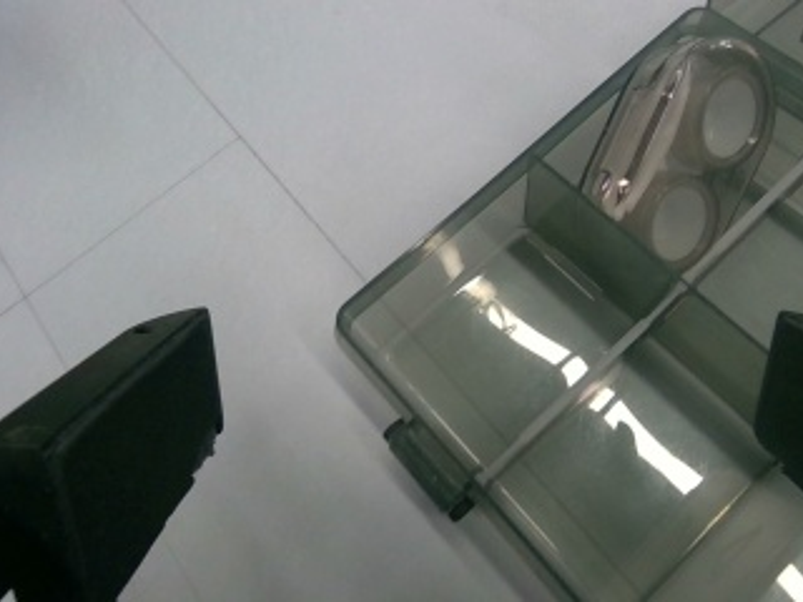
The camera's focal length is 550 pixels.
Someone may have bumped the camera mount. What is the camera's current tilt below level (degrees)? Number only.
69

